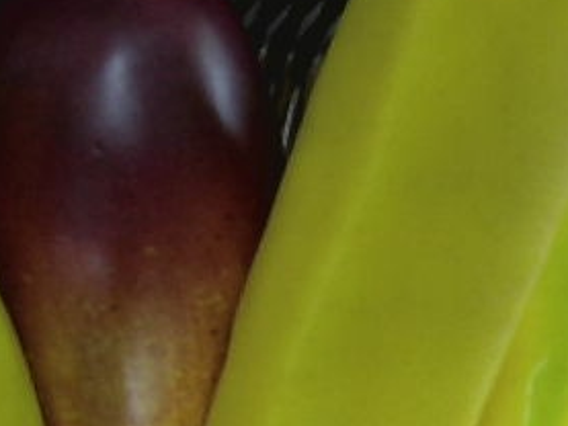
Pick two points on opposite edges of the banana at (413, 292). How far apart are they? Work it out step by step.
True size ≈ 3.8 cm
Opposite edges: (262, 241), (513, 326)
Size in pixels = √((513 - 262)² + (326 - 241)²) = 265 px
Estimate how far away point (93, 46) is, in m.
0.151
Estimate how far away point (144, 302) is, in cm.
15.6
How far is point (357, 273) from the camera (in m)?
0.128
